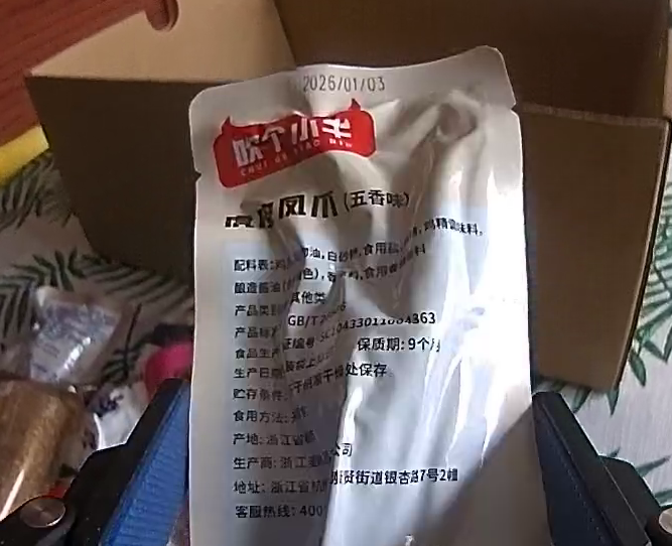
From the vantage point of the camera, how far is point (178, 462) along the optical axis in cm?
10.4

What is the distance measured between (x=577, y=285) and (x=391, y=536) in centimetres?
14.0

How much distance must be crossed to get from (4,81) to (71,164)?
2.538 feet

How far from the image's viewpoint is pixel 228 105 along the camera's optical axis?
144 millimetres

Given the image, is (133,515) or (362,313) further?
(362,313)

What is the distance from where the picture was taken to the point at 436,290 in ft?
0.357

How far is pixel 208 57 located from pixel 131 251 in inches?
5.94

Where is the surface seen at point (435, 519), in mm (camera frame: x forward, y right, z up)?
(96, 16, -41)

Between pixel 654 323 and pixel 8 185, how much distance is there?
47.2 cm

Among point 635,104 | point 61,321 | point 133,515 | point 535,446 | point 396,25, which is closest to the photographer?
point 133,515

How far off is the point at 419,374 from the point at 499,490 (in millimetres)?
25

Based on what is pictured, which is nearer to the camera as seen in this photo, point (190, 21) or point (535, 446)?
point (535, 446)

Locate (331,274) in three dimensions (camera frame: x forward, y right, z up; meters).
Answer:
(0.119, -0.001, 0.000)

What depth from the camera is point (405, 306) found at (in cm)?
10.8

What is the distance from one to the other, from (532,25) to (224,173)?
1.007ft

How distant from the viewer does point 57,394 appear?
0.240 metres

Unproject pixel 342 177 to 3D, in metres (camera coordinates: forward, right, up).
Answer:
(0.127, 0.001, 0.020)

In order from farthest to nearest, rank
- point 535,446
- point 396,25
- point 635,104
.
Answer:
point 396,25 → point 635,104 → point 535,446

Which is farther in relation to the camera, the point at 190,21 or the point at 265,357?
the point at 190,21

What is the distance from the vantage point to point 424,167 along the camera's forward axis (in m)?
0.124

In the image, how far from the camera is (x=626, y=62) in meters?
0.349

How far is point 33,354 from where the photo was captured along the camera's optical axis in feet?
0.903

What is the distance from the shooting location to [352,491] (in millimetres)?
95
